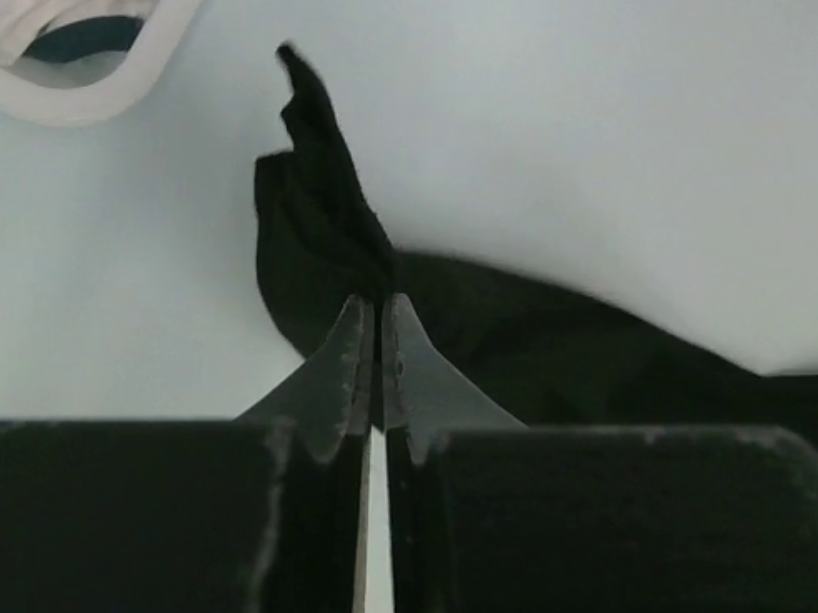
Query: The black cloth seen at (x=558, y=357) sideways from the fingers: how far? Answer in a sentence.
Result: Compared with the fingertips, the black cloth seen at (x=558, y=357) sits off to the side by 4.3 inches to the right.
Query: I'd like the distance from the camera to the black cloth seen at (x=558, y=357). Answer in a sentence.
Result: The black cloth seen at (x=558, y=357) is at a depth of 15.2 inches.
